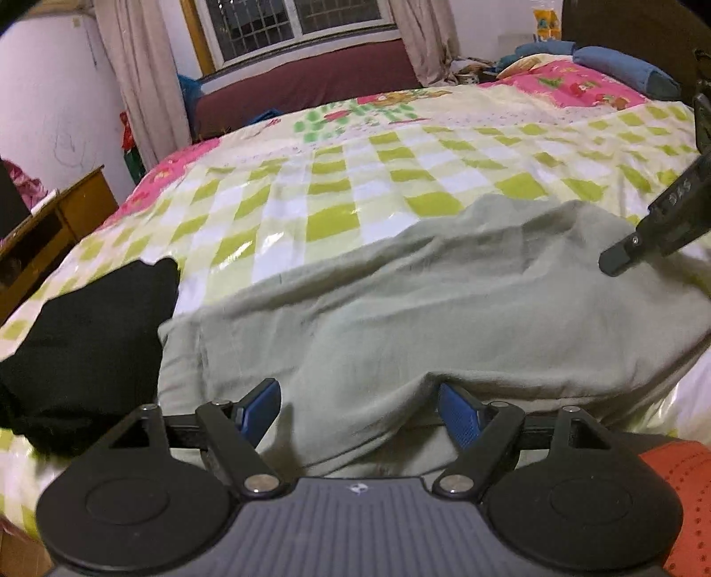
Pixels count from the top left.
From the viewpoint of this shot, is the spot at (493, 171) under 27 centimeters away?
no
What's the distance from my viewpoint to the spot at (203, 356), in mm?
200 millimeters
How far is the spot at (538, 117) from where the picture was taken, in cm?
62 centimeters
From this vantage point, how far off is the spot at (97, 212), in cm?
113 centimeters
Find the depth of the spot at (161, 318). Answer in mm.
277 millimeters
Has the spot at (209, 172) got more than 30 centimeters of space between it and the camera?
yes
